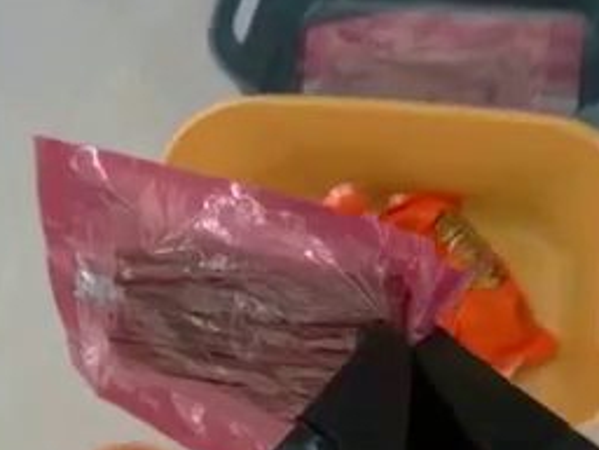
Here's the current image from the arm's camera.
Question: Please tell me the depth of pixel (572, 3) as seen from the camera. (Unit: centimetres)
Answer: approx. 31.1 cm

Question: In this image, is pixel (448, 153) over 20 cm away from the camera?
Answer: yes

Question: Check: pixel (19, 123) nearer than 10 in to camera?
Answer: no

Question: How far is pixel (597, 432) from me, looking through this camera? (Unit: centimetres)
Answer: approx. 25.2 cm

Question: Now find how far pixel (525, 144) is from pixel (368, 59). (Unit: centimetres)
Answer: approx. 9.6 cm

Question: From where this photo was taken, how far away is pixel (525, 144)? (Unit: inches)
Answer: approx. 9.8 in

